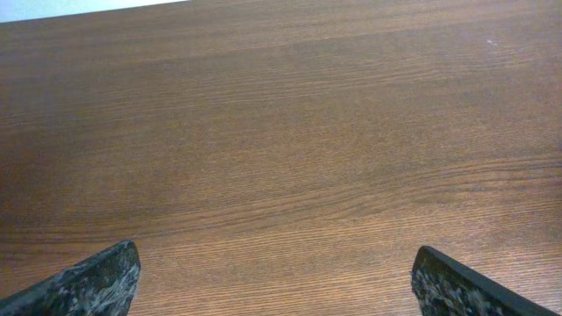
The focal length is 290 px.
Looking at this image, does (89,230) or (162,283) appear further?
(89,230)

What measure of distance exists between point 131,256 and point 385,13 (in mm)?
502

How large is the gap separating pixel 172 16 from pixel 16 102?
26.4 cm

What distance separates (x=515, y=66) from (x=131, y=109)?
1.738 feet

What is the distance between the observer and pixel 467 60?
39.8 centimetres

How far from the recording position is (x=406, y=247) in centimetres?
27.8

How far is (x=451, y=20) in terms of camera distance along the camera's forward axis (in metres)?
0.44

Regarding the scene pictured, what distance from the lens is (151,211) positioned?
310 mm

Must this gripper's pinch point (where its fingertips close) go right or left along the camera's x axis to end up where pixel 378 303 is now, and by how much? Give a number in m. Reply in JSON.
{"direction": "right", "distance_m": 0.088}

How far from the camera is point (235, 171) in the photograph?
32.9 centimetres

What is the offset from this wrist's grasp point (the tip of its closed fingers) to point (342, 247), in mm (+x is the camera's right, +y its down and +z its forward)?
(61, 54, 185)

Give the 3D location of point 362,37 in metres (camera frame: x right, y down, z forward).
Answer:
(0.123, -0.185, 0.432)

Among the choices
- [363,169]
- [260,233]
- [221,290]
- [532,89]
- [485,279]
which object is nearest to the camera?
[485,279]

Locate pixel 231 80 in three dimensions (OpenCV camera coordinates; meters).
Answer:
(-0.071, -0.110, 0.402)

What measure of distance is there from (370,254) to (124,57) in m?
0.44

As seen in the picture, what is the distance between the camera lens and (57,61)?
441 mm

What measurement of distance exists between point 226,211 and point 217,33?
30.0cm

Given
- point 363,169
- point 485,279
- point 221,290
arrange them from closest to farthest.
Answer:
point 485,279
point 221,290
point 363,169

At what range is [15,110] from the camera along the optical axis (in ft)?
1.30

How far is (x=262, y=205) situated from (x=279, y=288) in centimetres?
8.4

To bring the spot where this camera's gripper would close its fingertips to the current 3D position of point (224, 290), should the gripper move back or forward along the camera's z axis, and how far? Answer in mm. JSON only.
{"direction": "forward", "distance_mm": 172}

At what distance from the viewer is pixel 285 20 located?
0.46 m

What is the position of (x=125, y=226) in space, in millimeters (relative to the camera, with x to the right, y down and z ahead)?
(-167, 72, 303)

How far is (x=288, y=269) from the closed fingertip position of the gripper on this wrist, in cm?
19.3

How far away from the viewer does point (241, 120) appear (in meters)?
0.37

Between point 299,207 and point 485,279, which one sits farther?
point 299,207

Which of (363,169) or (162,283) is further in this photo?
(363,169)
